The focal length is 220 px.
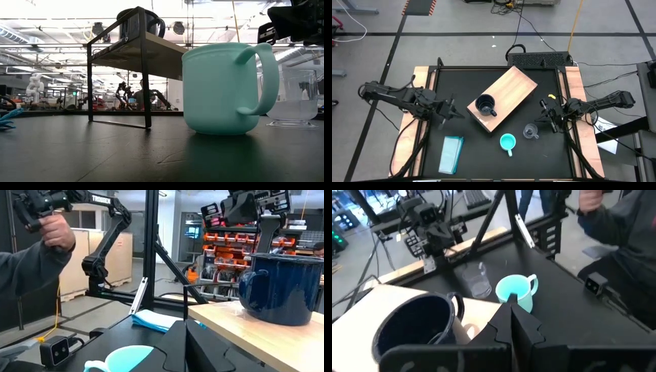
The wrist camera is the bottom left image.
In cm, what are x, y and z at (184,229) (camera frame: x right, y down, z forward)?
(48.3, -111.8, 478.8)

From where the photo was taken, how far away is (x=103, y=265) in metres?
0.861

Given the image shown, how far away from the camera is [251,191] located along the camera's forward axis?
43.4 centimetres

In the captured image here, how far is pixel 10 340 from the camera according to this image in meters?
2.074

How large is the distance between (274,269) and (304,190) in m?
4.339

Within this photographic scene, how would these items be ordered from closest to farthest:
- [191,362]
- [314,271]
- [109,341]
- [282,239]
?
1. [191,362]
2. [314,271]
3. [109,341]
4. [282,239]

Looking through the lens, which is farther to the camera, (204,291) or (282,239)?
(204,291)

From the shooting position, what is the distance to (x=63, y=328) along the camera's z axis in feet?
8.060

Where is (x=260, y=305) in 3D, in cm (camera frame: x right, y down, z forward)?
(13.7, 3.4, 29.7)

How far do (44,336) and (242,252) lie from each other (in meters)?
2.216

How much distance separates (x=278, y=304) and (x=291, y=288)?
0.087 ft

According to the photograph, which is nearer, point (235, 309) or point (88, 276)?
point (235, 309)

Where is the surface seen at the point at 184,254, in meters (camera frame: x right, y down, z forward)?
(0.506, -0.589, 4.853)

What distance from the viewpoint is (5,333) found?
2.202 metres

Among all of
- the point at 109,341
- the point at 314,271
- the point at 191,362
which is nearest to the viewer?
the point at 191,362

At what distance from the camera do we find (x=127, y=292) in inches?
33.93

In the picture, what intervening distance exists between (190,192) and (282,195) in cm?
455.7

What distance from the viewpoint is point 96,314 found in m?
2.932

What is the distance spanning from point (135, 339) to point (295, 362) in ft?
1.258

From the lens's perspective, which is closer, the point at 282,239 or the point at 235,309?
the point at 235,309

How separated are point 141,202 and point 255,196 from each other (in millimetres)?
4516

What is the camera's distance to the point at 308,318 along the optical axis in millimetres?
288

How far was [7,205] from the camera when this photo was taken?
2.091 metres
